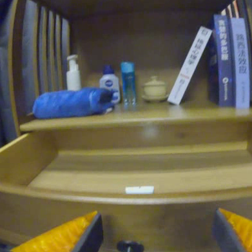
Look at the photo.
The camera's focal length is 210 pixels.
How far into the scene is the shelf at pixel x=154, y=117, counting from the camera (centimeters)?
39.5

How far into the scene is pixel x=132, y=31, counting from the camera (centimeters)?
65.9

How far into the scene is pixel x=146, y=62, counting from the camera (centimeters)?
68.0

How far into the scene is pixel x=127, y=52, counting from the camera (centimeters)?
68.0

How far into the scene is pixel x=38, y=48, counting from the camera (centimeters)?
49.1

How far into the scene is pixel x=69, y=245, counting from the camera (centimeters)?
9.5

